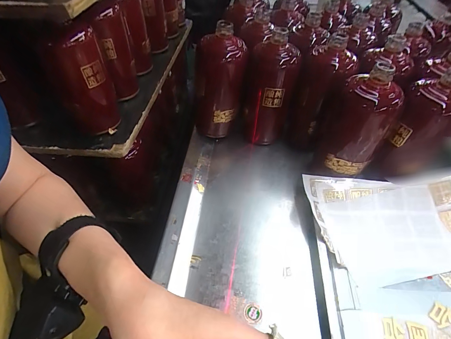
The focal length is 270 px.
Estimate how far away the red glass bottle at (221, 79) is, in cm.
45.3
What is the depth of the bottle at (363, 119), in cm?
39.6
